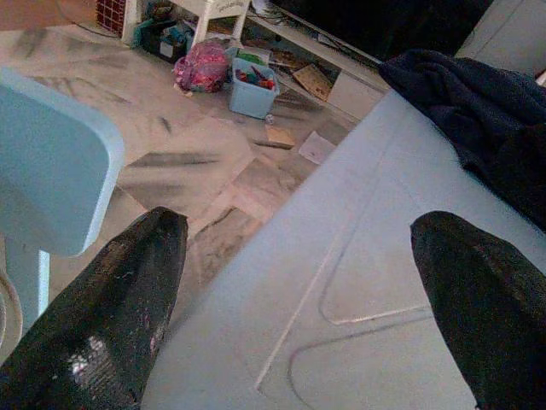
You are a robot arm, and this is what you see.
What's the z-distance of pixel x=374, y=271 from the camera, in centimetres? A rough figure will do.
14 cm
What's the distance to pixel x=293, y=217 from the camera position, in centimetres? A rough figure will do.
15 cm
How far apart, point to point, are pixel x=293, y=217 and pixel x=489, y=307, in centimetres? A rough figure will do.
9 cm
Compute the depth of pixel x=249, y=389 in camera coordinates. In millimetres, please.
91 mm
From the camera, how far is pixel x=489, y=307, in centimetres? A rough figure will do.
7 cm
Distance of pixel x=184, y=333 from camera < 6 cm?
no
